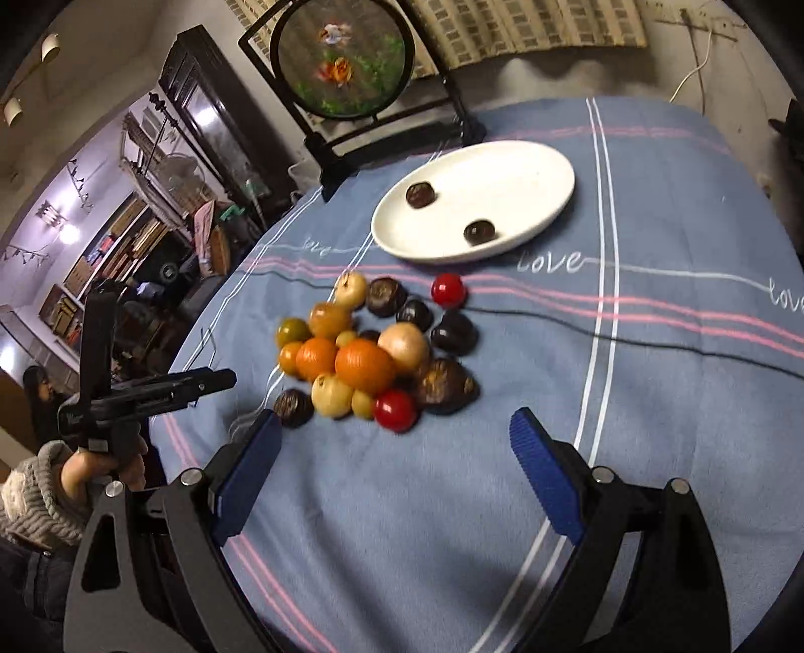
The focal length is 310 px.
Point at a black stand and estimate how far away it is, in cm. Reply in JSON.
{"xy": [347, 65], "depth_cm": 40.8}
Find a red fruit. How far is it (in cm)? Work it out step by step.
Location: (396, 410)
Endpoints: (380, 395), (411, 427)
Span in pixels = √((411 - 380)² + (427 - 395)²) = 45 px
Actual span ≈ 3.2 cm
Depth = focal length · actual span / span in pixels = 310 · 3.2 / 45 = 22.0 cm
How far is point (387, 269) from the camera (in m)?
0.36
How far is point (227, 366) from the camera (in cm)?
40.3
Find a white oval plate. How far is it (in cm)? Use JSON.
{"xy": [502, 181], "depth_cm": 35.6}
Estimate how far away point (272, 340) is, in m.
0.38
